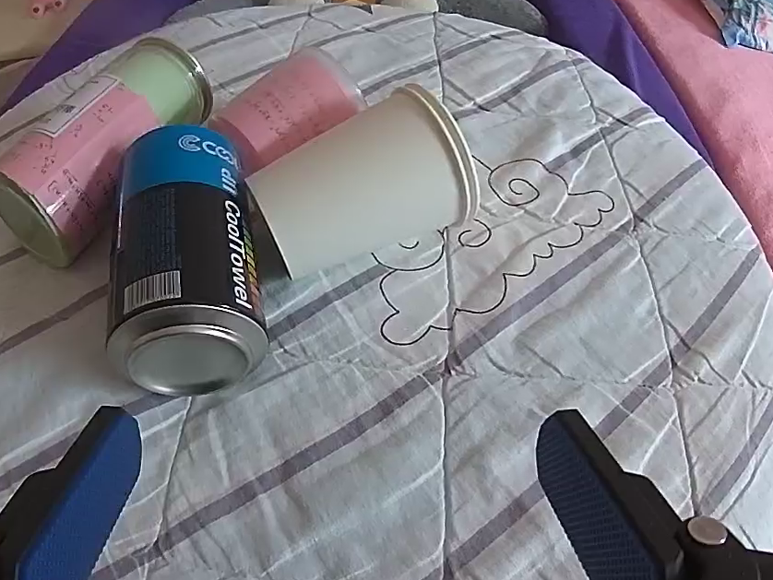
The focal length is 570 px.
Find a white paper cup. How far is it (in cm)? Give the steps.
Position in the image: (370, 193)
Opposite edges: (276, 246), (463, 137)
Apparent span = sqrt((463 - 276)^2 + (246 - 137)^2) = 216 px
Actual span ≈ 9.5 cm
Depth = focal length * actual span / apparent span = 570 * 9.5 / 216 = 25.1 cm
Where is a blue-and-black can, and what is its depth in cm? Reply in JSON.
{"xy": [187, 262], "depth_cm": 20.8}
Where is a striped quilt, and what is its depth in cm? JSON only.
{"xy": [347, 557], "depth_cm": 19.0}
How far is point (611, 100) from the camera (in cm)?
36.6
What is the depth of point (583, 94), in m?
0.368
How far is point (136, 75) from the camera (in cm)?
29.1
